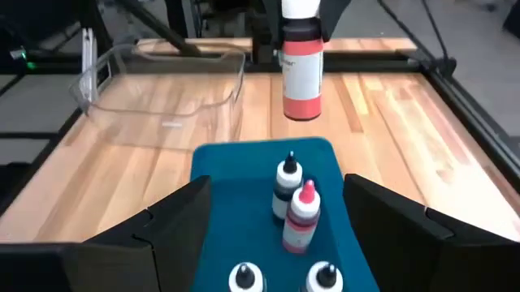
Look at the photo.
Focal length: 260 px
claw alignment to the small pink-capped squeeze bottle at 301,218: right: 3.2 cm, down: 10.5 cm
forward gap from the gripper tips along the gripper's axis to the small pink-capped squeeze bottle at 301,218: 12.1 cm
